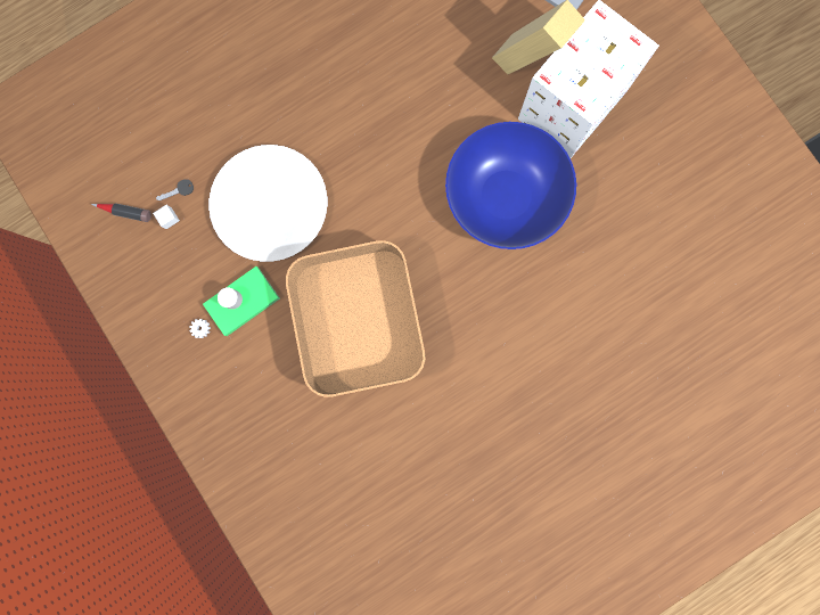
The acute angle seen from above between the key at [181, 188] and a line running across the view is 22°.
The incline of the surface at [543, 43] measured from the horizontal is 90°.
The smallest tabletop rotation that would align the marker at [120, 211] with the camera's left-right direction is 12°.
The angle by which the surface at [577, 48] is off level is 0°.
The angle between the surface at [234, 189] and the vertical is 68°.
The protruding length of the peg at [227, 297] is 25 millimetres.
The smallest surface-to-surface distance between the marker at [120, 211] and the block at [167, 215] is 10 millimetres.
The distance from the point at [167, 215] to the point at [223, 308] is 154 millimetres.
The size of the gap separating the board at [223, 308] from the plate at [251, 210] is 8 millimetres.
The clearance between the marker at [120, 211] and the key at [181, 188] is 20 millimetres.
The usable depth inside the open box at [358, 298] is 63 millimetres.
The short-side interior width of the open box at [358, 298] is 157 millimetres.
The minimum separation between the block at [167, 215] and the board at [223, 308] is 123 millimetres.
